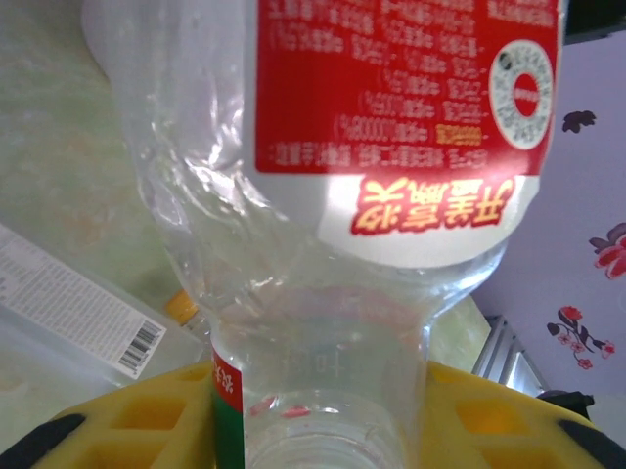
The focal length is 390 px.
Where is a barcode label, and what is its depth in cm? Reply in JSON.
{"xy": [149, 336], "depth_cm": 21.4}
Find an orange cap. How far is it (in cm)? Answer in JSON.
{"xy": [181, 308], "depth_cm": 25.9}
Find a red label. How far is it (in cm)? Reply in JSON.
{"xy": [227, 376], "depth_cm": 6.3}
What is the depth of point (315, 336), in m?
0.061
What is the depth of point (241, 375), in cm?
6.2
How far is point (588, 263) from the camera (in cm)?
61.1
